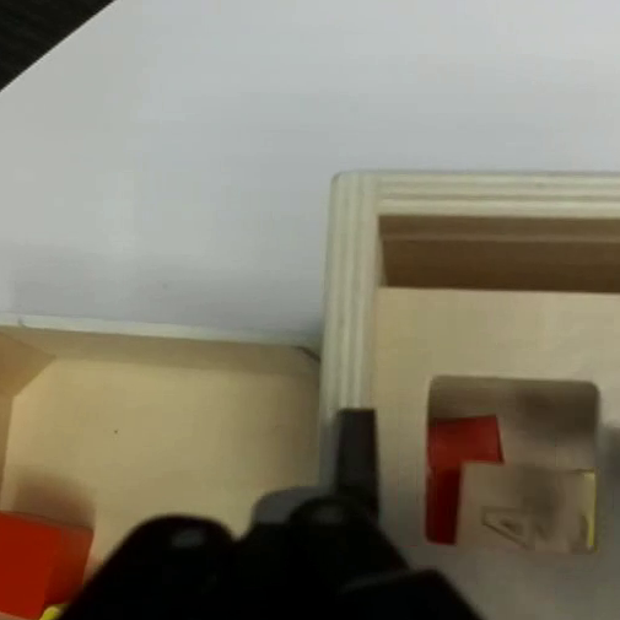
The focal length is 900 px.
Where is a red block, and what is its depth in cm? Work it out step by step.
Pixel: (25, 562)
Edge pixels: (11, 614), (34, 515)
Span in the image = sqrt((34 - 11)**2 + (614 - 515)**2) = 102 px
Actual span ~ 3.2 cm
Distance from the camera = focal length * actual span / span in the image = 900 * 3.2 / 102 = 28.2 cm
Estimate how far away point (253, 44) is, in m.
0.35
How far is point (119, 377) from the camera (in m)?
0.33
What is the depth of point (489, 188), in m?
0.19
